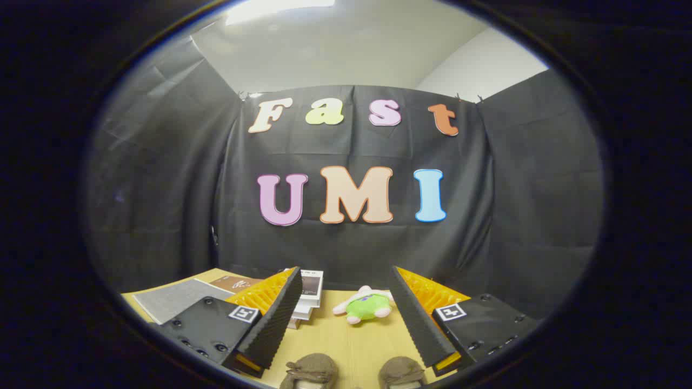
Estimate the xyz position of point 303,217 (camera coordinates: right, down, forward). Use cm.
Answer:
(-25.5, 9.9, 92.7)

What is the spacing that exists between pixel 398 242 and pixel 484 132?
108.5 cm

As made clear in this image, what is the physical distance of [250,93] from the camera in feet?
3.576

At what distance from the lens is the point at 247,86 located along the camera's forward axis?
1189 millimetres

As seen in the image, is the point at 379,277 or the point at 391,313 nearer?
the point at 391,313

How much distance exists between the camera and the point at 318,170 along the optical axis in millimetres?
951

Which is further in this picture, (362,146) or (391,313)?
(362,146)

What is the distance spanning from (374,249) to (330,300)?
389mm

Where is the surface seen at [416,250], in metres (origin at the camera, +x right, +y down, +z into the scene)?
(0.344, 0.293, 0.848)

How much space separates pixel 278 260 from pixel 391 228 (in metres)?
0.665

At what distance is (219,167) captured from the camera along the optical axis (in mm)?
931

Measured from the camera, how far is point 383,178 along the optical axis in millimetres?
921

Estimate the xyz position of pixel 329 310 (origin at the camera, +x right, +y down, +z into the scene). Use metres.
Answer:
(-0.074, 0.443, 0.510)

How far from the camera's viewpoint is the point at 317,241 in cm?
91.0

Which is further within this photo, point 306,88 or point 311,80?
point 311,80

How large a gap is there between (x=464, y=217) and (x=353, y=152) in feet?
2.430

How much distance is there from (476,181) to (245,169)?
1.424 m

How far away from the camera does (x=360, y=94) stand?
40.08 inches

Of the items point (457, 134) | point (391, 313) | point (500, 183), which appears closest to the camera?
point (391, 313)

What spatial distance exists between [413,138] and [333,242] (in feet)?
2.696

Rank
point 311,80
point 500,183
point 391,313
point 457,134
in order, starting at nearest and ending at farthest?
point 391,313
point 500,183
point 457,134
point 311,80

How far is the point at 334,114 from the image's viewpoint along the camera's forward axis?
0.991 m

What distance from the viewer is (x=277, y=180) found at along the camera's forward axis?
3.156ft
